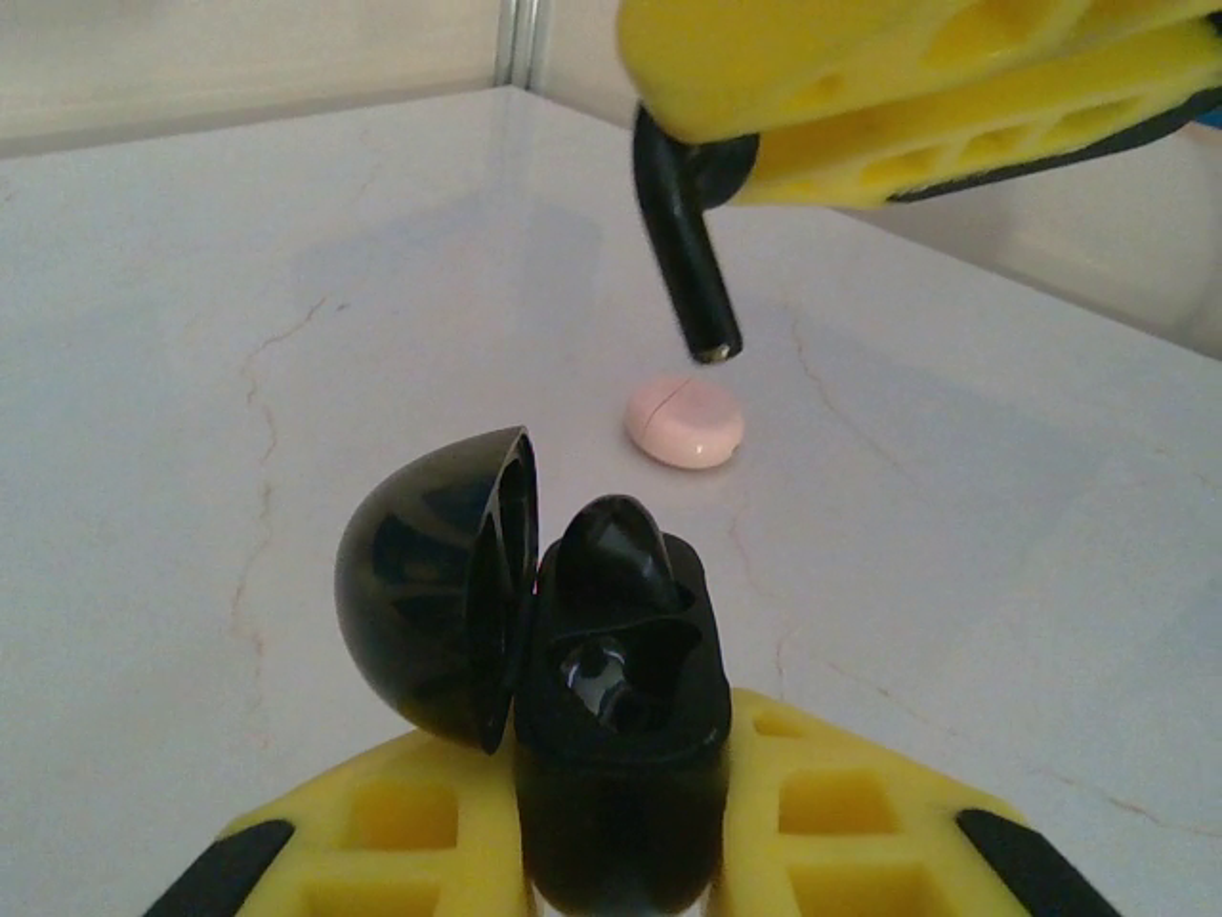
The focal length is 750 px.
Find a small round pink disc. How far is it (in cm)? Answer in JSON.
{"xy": [686, 423], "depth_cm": 30.0}
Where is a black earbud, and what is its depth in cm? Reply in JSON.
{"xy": [686, 258], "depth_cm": 7.6}
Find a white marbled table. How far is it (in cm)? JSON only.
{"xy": [289, 344], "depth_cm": 32.3}
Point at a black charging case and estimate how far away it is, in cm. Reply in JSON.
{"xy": [621, 709], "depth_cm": 7.2}
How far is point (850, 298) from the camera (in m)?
0.477
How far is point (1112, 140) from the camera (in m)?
0.096
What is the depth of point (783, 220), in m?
0.567
